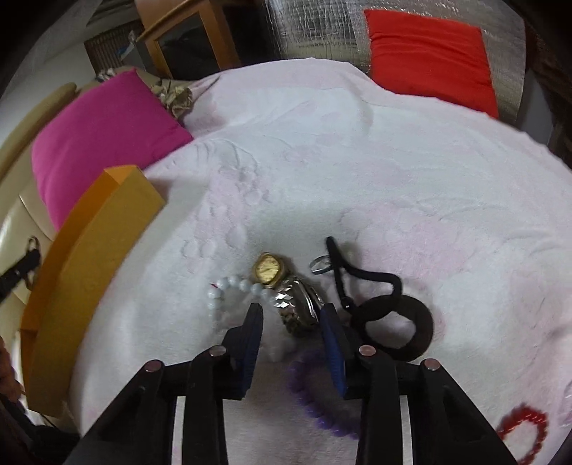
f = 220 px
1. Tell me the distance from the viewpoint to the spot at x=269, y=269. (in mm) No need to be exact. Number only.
145
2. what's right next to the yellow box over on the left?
a bright pink pillow is right next to the yellow box.
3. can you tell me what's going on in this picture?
a black robot gripper is hovering over a few bracelets and small trinkets spread out on a white cloth.
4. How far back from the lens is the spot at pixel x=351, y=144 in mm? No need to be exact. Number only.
218
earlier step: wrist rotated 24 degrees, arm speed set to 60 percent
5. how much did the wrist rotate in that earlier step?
the wrist rotated 24 degrees.
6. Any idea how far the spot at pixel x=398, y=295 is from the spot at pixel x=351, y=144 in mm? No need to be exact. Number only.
179
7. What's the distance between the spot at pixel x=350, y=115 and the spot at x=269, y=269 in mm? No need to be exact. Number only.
257
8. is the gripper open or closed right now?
it's open
